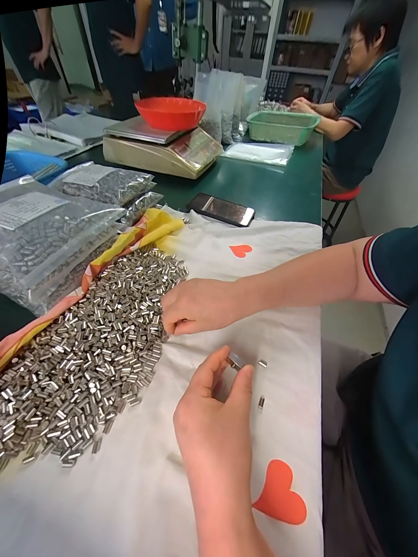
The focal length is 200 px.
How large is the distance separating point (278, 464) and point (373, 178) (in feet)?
5.403

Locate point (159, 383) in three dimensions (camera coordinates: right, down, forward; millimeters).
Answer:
(-62, 132, 256)

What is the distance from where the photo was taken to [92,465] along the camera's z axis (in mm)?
203

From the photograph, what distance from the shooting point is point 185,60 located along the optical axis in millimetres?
1094

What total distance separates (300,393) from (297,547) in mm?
125

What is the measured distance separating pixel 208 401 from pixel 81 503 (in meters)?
0.151

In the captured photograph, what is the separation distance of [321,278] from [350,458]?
0.289m

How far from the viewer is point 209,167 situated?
668mm

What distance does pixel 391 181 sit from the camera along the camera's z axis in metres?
1.345

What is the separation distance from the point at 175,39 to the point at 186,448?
1.600 meters

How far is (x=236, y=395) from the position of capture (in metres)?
0.195

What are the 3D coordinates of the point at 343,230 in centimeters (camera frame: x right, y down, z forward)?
(103.9, -37.2, 157.4)

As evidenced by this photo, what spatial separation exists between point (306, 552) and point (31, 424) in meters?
0.286

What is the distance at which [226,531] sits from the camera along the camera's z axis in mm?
133

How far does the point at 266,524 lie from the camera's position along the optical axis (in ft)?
0.598

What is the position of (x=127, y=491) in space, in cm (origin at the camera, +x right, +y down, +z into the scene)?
(-7.7, 20.0, 19.1)

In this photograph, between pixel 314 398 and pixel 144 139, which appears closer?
pixel 314 398

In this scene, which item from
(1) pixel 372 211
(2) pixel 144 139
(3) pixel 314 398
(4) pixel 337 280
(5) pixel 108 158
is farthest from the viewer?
(1) pixel 372 211

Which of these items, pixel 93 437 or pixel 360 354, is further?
pixel 360 354

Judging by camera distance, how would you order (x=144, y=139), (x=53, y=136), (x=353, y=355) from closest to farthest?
(x=353, y=355) → (x=144, y=139) → (x=53, y=136)

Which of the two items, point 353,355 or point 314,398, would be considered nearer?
point 314,398

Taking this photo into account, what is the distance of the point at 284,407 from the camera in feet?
0.803

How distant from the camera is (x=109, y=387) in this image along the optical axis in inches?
9.62
